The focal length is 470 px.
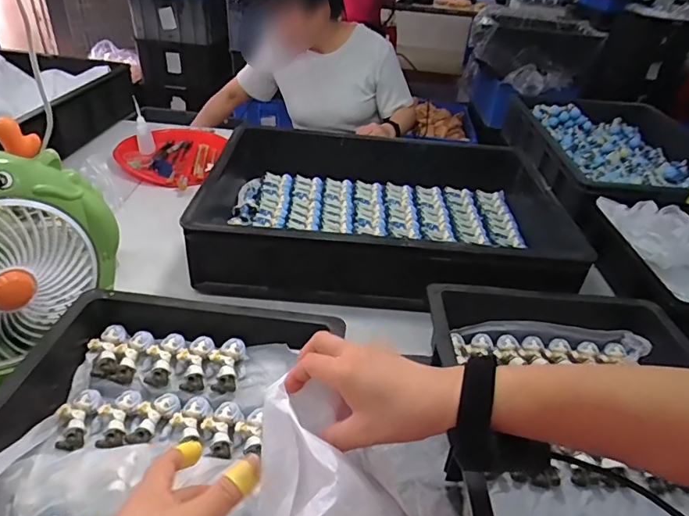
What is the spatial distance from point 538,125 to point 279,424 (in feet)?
2.81

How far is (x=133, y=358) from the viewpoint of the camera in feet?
1.76

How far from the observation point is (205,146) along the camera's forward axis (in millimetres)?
1084

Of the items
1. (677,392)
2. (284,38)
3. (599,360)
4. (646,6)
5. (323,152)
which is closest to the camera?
(677,392)

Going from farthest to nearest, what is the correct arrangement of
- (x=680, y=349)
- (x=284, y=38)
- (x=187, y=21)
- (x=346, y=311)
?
(x=187, y=21)
(x=284, y=38)
(x=346, y=311)
(x=680, y=349)

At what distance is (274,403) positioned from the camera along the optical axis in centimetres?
37.7

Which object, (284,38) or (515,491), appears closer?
(515,491)

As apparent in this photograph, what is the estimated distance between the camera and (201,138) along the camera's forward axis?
1117 millimetres

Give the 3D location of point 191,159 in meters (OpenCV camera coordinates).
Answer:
(-0.329, -0.211, 1.021)

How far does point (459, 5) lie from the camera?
8.088 ft

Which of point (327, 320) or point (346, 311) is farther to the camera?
point (346, 311)

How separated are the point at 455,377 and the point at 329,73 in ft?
3.30

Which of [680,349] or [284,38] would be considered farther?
[284,38]

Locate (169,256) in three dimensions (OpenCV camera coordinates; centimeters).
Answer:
(-29.6, -0.3, 79.9)

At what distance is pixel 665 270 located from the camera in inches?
27.19

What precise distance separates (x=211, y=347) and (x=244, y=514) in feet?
0.63

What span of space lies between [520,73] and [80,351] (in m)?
1.51

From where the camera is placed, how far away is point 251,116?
2.25m

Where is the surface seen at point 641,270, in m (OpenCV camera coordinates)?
(0.398, 0.017, 0.633)

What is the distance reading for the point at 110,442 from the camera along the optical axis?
0.48 metres

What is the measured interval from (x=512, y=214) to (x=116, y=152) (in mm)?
806

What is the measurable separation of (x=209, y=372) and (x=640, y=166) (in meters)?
0.80

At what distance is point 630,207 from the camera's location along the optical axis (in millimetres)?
722
